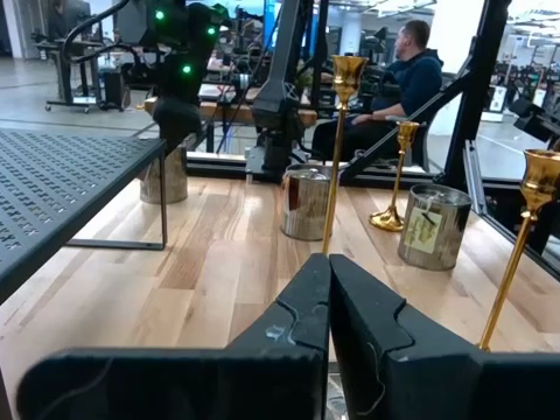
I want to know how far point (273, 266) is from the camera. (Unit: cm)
The camera is 48.4 cm from point (273, 266).
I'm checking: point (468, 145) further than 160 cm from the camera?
nope
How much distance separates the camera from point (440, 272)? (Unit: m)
The depth is 0.500 m.
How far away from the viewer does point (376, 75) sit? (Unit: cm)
I'd say 203.7 cm.
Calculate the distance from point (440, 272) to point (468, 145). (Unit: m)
Approximately 0.390 m.
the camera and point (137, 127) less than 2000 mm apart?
nope
